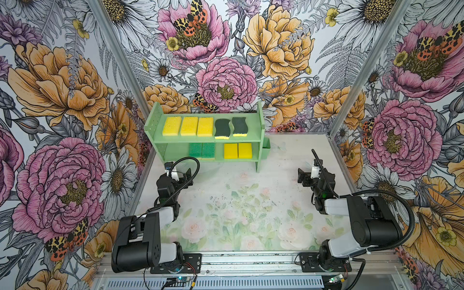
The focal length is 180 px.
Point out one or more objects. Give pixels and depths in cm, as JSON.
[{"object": "small yellow sponge", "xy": [230, 149], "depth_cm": 96.0}, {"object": "dark green scrub sponge", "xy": [240, 129], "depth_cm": 84.6}, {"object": "yellow sponge on shelf", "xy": [245, 149], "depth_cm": 96.2}]
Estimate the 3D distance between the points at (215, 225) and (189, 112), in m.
0.690
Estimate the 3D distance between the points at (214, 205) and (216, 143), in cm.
32.8
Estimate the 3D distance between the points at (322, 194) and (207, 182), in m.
0.571
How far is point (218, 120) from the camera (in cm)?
89.5
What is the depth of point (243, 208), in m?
0.906
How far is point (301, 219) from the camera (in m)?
0.875
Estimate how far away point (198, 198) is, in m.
0.950
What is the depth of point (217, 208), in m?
0.908
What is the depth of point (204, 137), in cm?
83.5
